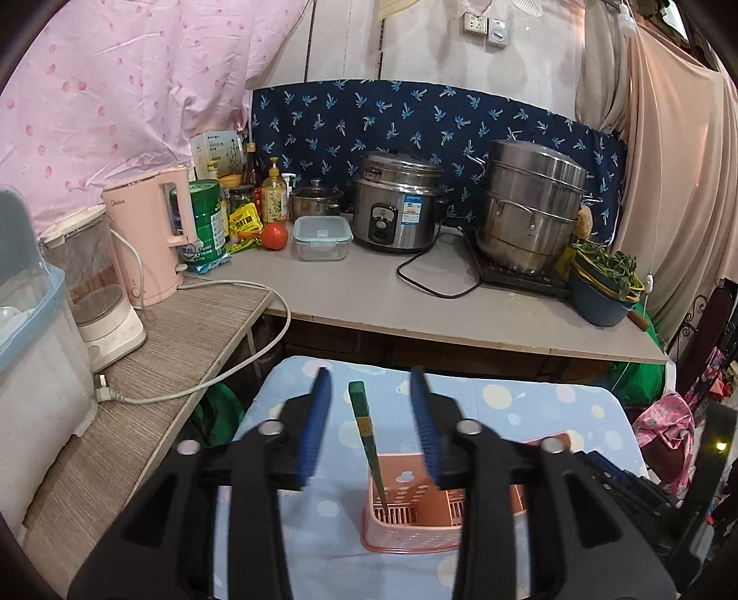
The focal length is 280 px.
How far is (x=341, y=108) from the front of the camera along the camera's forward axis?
2.658 feet

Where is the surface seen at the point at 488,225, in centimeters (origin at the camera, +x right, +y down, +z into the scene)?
(30.5, -19.2, 66.7)

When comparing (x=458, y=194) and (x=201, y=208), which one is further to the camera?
(x=458, y=194)

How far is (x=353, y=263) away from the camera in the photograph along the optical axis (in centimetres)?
70.9

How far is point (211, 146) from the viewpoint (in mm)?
723

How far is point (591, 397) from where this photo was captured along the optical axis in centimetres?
40.4

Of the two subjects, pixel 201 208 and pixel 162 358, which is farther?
pixel 201 208

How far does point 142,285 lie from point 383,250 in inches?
23.45

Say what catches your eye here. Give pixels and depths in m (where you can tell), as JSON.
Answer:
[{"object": "green chopstick", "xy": [364, 434]}, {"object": "counter", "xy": [369, 295], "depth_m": 0.588}, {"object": "steel steamer pot", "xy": [530, 213], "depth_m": 0.554}, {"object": "caddy", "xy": [410, 530], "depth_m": 0.146}, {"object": "rice cooker", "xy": [396, 207], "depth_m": 0.687}]

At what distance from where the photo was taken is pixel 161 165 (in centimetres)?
54.2

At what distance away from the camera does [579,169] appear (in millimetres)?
493

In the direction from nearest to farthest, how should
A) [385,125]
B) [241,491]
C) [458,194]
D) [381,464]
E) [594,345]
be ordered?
[241,491], [381,464], [594,345], [385,125], [458,194]

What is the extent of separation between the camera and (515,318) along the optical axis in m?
0.568

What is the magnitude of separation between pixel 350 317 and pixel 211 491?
18.26 inches

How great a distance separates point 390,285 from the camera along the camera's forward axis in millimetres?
630

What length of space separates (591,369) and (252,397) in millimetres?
951

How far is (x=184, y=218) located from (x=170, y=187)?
0.077m

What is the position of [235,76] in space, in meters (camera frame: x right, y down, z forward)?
(-0.437, -0.723, 0.629)
